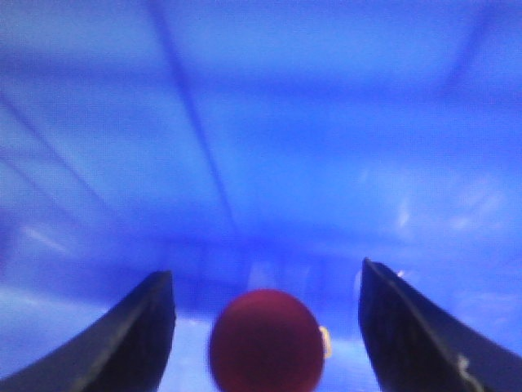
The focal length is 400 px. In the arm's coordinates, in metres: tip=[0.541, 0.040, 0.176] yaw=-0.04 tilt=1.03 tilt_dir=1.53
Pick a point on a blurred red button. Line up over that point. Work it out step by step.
Blurred red button: pixel (263, 341)
Spot straight below the gripper: (269, 335)
Error right in the picture ≈ -0.003 m
Error up in the picture ≈ -0.002 m
Picture right, in the arm's axes = (cos(yaw), sin(yaw)) = (cos(-0.04), sin(-0.04)) = (0.999, -0.040)
Picture up, in the arm's axes = (-sin(yaw), cos(yaw)) = (0.040, 0.999)
Move = error right × picture right + error up × picture up = -0.003 × (0.999, -0.040) + (-0.002) × (0.040, 0.999) = (-0.003, -0.002) m
New position = tip + move = (0.541, 0.040) + (-0.003, -0.002) = (0.538, 0.038) m
Length of the move = √((-0.003)² + (-0.002)²) = 0.004 m
Lined up to begin with (within 0.02 m)? 0.004 < 0.02, so yes
